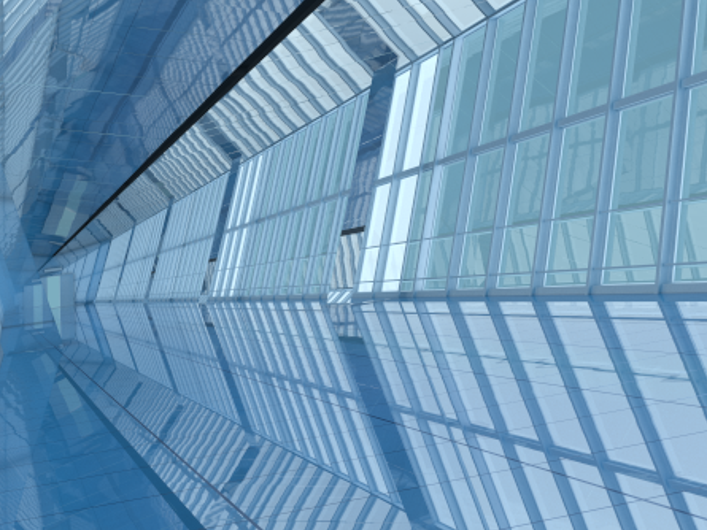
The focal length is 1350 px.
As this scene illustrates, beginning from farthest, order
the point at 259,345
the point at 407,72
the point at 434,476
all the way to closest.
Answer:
the point at 407,72 > the point at 259,345 > the point at 434,476

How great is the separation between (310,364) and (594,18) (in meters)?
29.3

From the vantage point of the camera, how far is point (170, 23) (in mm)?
17040

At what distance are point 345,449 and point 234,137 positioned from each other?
1123 inches

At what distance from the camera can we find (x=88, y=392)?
12.4 meters

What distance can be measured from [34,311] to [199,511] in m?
19.4

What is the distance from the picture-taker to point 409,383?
9.18m

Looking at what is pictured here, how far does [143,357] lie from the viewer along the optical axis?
16953 mm

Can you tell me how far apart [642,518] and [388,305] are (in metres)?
18.7

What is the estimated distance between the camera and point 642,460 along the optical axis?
5068mm

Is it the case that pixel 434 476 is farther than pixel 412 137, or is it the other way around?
pixel 412 137

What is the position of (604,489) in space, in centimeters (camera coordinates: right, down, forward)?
(80, 67, 466)

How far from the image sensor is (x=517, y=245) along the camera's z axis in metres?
38.0

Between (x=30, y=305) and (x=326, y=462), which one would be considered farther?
(x=30, y=305)

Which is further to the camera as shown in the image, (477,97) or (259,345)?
(477,97)

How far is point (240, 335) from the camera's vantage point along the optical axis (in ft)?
63.3

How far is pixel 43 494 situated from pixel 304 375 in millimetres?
4591

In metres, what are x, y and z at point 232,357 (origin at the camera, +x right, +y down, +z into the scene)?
(-1.16, 0.82, 14.53)

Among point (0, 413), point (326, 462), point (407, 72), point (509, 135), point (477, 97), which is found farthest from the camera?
point (407, 72)

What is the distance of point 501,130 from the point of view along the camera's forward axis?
40.0 metres

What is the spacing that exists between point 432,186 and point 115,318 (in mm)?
18332

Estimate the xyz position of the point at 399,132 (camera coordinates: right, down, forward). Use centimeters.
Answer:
(81, -234, 2572)

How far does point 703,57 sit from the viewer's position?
38355 mm
